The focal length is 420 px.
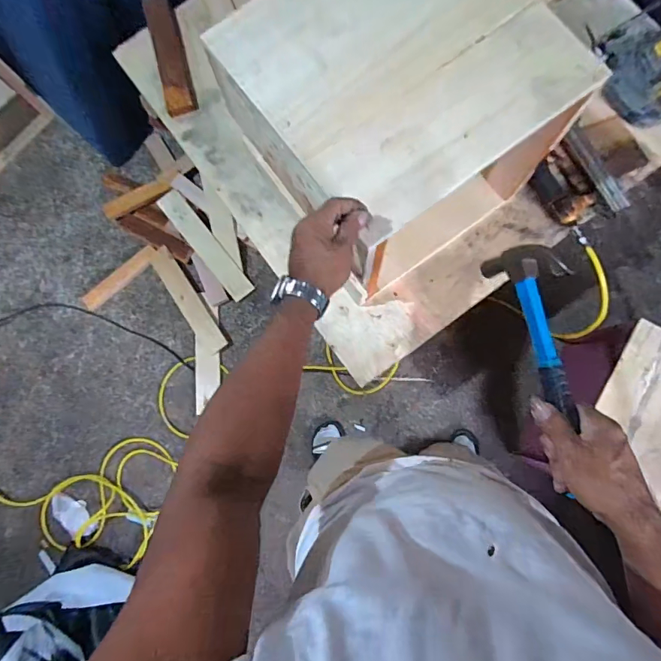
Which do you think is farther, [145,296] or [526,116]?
[145,296]

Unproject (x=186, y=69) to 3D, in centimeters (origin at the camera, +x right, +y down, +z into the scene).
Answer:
(-34.0, -61.4, 100.7)

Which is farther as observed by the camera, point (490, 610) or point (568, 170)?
point (568, 170)

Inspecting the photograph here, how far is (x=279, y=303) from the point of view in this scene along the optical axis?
462 mm

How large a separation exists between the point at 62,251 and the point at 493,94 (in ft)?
5.003

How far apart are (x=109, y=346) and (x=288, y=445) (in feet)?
2.320

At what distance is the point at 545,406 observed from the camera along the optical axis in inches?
16.83

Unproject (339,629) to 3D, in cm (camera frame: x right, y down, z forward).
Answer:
(0.5, 15.1, 21.0)

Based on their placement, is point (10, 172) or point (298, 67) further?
point (10, 172)

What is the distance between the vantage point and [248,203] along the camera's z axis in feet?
3.081

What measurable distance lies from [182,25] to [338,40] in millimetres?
618

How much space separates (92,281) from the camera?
1489mm

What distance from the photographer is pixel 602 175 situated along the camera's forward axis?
87.7cm

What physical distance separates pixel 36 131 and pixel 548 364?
1958 mm

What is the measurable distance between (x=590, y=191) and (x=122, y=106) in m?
1.469

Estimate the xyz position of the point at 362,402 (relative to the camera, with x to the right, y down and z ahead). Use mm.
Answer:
(102, 235, 1360)

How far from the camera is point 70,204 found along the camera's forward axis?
1.558 m

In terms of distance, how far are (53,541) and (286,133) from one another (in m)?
1.455

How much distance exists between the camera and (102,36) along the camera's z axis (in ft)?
4.340

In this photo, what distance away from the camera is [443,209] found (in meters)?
0.897

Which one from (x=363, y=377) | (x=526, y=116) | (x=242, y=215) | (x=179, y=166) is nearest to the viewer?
(x=526, y=116)

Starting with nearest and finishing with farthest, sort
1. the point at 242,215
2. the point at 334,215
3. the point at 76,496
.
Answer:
the point at 334,215, the point at 242,215, the point at 76,496

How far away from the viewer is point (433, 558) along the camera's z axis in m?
0.294
